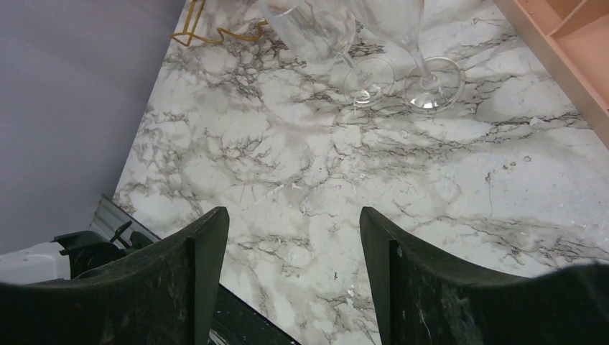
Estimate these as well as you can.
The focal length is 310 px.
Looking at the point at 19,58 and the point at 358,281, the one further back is the point at 19,58.
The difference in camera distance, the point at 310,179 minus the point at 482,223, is 12.1 centimetres.
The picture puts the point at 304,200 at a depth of 41.4 centimetres.
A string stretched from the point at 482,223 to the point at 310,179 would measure 20.7 centimetres.
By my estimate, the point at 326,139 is 41.6 centimetres from the camera.
